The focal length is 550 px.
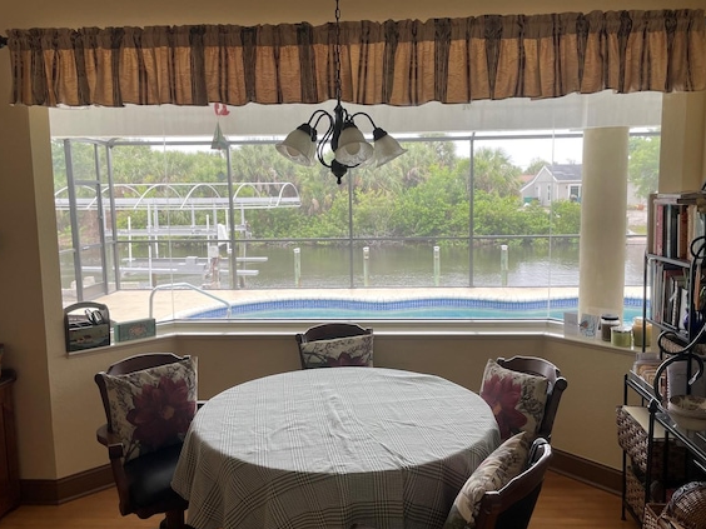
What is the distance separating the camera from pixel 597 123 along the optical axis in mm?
2964

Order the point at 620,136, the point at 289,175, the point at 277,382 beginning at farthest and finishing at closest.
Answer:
the point at 289,175 → the point at 620,136 → the point at 277,382

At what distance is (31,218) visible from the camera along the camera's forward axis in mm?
2856

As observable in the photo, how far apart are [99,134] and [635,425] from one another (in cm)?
318

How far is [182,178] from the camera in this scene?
3392 millimetres

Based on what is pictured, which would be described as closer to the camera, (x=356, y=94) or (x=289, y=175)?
(x=356, y=94)

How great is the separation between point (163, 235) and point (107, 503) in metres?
1.56

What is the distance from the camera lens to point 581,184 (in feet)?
10.4

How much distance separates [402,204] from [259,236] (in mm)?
970

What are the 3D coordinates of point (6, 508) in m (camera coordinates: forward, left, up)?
(2.87, 1.80, -1.27)

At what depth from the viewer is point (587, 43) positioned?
8.63 ft

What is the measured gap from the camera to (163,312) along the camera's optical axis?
3.47 metres

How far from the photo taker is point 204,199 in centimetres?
346

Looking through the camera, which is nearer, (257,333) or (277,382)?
(277,382)

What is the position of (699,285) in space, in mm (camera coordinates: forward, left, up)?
(2124, -1364, -84)

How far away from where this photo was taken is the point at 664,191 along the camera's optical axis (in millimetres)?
2732

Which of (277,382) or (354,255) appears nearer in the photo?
(277,382)

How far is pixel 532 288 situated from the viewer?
11.7ft

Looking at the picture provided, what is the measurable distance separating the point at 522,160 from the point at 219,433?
248 centimetres

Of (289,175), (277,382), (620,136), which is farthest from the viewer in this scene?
(289,175)

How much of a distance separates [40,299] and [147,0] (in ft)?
5.45

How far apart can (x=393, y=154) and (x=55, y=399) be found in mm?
2303

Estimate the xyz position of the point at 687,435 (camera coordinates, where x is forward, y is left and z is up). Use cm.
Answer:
(200, -124, -64)
